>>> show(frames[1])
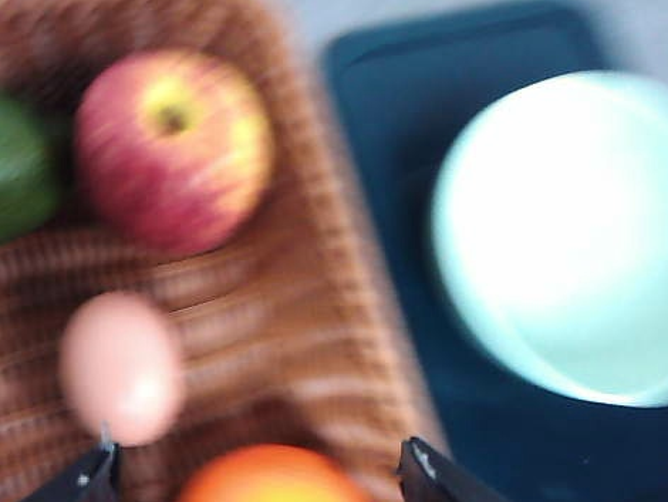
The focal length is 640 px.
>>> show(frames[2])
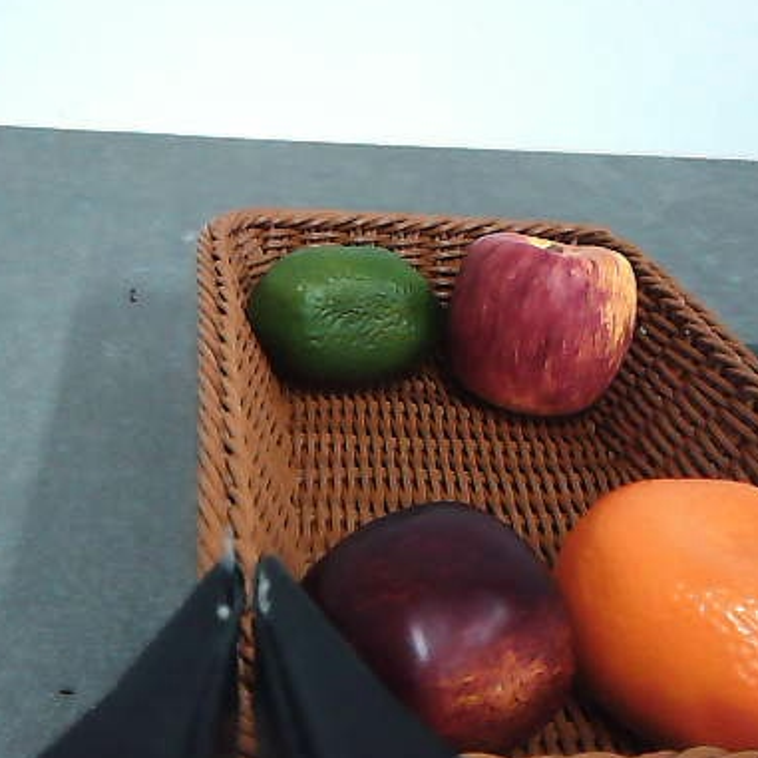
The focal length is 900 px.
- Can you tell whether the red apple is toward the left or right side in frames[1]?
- Left.
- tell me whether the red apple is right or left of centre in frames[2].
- Right.
